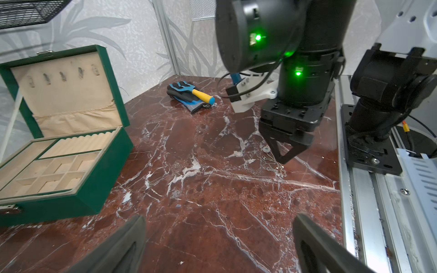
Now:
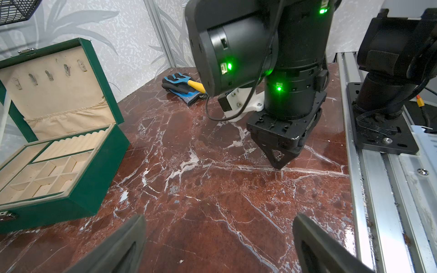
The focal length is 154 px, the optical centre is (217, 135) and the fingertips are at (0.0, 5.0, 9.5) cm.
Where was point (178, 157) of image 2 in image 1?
[181, 163]
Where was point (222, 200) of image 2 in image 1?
[221, 207]
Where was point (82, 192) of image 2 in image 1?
[89, 190]
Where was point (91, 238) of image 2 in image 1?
[94, 236]
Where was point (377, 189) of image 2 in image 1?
[364, 205]
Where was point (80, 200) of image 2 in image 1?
[86, 199]
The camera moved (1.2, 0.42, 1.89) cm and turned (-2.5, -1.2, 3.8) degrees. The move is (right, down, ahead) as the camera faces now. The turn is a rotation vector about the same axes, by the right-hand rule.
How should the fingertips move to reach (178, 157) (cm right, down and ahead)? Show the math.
Match in image 1: (181, 163)
Lens distortion: small
Corrected for the turn = (181, 163) rotated by (2.5, 1.2, -3.8) degrees = (186, 158)
Disparity in x = 186 - 178 = 8 px, too small to triangulate
Estimated depth ~ 32.1 cm
Right of the camera ~ -8.2 cm
Down from the camera ~ 4.3 cm
From the fingertips = (right, down, depth) - fingertips = (-8.2, 4.3, 32.1) - (0.0, 5.0, 9.5) = (-8.2, -0.7, 22.6) cm
Would the fingertips close on that exact spot? no
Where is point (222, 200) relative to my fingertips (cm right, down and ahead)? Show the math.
Match in image 1: (221, 207)
Lens distortion: small
Corrected for the turn = (221, 207) rotated by (2.5, 1.2, -3.8) degrees = (229, 199)
Disparity in x = 229 - 222 = 7 px, too small to triangulate
Estimated depth ~ 23.6 cm
Right of the camera ~ 0.7 cm
Down from the camera ~ 9.4 cm
From the fingertips = (right, down, depth) - fingertips = (0.7, 9.4, 23.6) - (0.0, 5.0, 9.5) = (0.7, 4.4, 14.1) cm
Would the fingertips close on that exact spot? no
